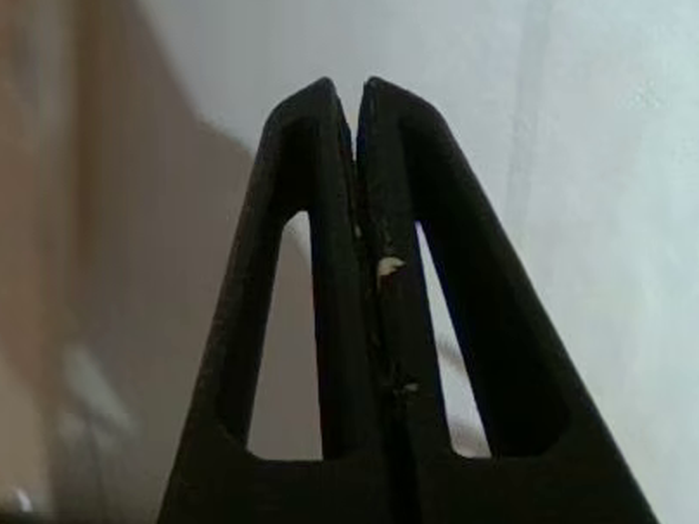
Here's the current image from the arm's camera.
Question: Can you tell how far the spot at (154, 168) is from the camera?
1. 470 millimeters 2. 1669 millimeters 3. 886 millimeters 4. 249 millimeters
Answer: 1. 470 millimeters

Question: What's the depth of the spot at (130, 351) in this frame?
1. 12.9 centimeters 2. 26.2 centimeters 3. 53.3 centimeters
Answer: 3. 53.3 centimeters

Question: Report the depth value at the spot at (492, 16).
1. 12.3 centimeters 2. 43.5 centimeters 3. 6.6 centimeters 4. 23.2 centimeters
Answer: 2. 43.5 centimeters

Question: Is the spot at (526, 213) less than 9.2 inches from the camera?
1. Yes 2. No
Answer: 2. No

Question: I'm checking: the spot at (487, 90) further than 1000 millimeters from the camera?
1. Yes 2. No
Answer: 2. No

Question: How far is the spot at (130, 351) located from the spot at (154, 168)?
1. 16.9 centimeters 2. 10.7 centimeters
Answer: 2. 10.7 centimeters

